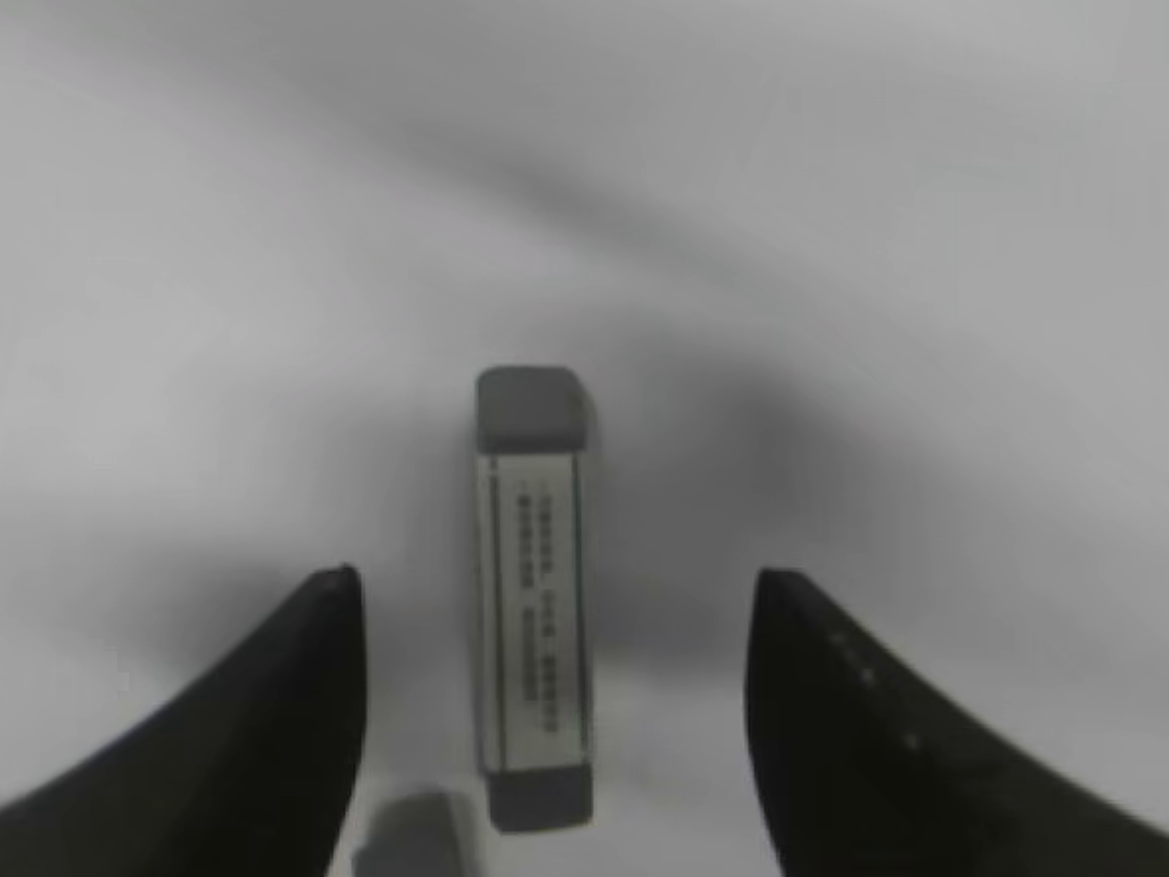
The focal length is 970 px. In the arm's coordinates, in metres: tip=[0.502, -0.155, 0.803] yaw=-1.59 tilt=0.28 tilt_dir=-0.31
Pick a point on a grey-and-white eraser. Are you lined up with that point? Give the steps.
Grey-and-white eraser: pixel (530, 409)
Going straight down, the gripper lands at: (542, 609)
Gap right in the picture ≈ -0.002 m
Gap up in the picture ≈ 0.029 m
Picture right, in the arm's axes = (cos(yaw), sin(yaw)) = (cos(-1.59), sin(-1.59)) = (-0.019, -1.000)
Picture up, in the arm's axes = (-sin(yaw), cos(yaw)) = (1.000, -0.019)
Move = gap right × picture right + gap up × picture up = -0.002 × (-0.019, -1.000) + 0.029 × (1.000, -0.019) = (0.029, 0.001) m
Target = tip + move = (0.502, -0.155) + (0.029, 0.001) = (0.531, -0.154) m
Length of the move = √(0.029² + 0.001²) = 0.029 m
Lined up (within 0.02 m)? 0.029 ≥ 0.02, so no
